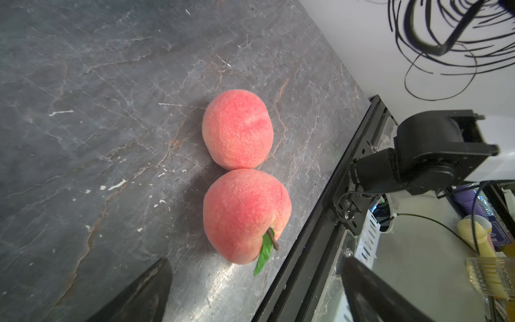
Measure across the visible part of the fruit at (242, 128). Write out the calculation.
Physical size ≈ 6.8 cm
Opposite edges: (204, 141), (270, 119)
Size in the image = √((270 − 204)² + (141 − 119)²) = 70 px
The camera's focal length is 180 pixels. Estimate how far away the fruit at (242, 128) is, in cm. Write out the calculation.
Depth = focal length × physical size / size in the image = 180 × 6.8 / 70 = 17.5 cm
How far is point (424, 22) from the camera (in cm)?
39.2
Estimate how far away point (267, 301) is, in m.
0.192
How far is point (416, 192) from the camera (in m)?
0.251
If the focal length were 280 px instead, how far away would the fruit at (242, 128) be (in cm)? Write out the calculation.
Depth = focal length × physical size / size in the image = 280 × 6.8 / 70 = 27.2 cm
